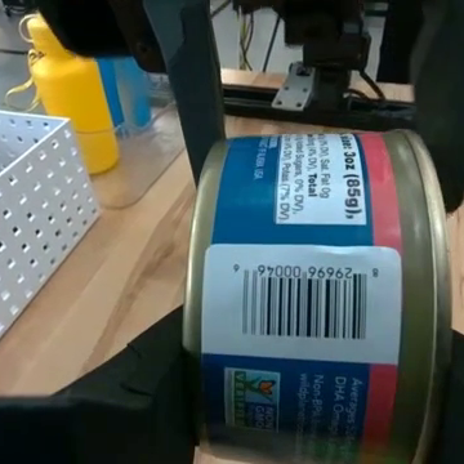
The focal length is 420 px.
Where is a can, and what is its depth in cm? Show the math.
Position in the image: (319, 324)
Endpoints: (186, 296), (450, 296)
Apparent span = 450 - 186 = 264 px
Physical span: about 4.4 cm
Distance from the camera = focal length * physical span / apparent span = 420 * 4.4 / 264 = 7.0 cm
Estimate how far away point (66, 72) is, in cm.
45.5
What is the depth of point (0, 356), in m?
0.351
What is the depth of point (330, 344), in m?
0.069
